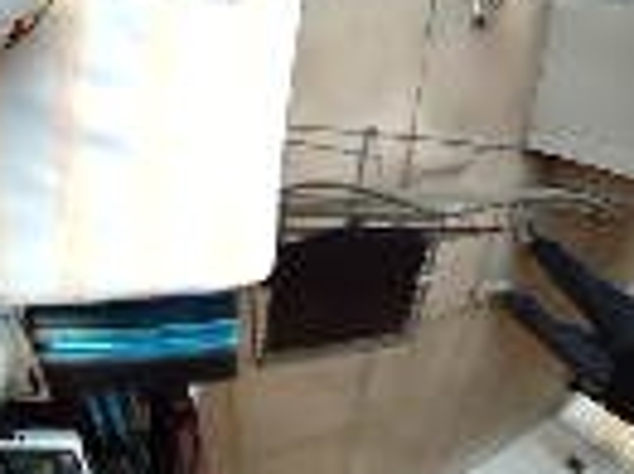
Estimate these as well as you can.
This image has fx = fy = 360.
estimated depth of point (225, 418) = 141 centimetres
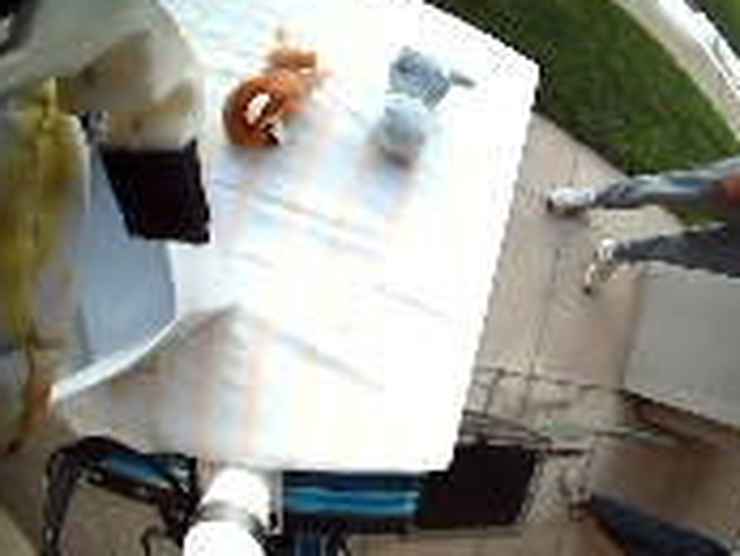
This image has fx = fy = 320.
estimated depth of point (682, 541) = 63 centimetres
